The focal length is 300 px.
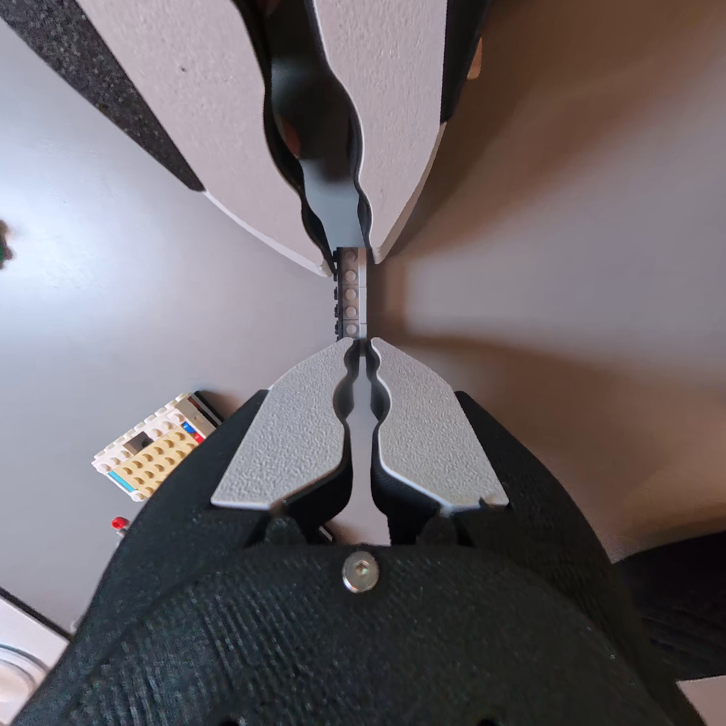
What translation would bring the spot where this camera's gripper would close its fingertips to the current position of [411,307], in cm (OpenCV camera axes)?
(2.4, -1.9, 0.7)

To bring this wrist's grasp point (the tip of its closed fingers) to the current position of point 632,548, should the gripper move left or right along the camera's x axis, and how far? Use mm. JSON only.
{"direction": "right", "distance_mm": 182}

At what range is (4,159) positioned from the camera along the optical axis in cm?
13.1

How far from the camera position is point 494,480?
6.9cm

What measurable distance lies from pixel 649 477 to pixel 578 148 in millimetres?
187

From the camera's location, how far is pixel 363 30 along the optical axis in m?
0.062

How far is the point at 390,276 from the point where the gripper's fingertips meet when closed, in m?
0.035

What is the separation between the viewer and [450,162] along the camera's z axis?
0.421 ft

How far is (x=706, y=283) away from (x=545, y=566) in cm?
17.3

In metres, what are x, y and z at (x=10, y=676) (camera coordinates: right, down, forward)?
(-0.297, 0.264, 0.257)

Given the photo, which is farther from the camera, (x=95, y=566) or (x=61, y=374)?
(x=95, y=566)

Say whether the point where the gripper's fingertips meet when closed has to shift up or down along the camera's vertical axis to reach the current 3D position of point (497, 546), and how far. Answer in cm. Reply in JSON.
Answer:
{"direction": "down", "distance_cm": 4.3}

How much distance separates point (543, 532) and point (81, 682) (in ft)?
0.249

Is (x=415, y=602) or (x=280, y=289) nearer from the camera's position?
(x=415, y=602)

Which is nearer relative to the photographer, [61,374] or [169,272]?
[169,272]

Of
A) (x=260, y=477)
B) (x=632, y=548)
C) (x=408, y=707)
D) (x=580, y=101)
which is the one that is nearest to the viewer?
(x=408, y=707)

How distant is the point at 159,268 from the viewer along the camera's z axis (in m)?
0.146

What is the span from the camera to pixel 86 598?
0.236m

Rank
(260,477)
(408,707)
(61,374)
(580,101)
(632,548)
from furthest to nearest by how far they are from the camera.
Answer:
(632,548) → (61,374) → (580,101) → (260,477) → (408,707)

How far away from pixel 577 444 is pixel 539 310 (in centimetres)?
8.7

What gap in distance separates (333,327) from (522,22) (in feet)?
0.449

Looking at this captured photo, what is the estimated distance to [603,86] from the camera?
11.8cm

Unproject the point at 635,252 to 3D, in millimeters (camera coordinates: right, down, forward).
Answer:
(124, -51, 139)

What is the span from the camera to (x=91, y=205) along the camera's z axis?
0.448 feet

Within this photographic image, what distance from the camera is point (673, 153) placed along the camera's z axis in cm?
12.5

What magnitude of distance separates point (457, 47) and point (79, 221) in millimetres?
167

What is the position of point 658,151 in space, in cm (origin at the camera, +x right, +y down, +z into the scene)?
(12.1, -8.7, 12.5)
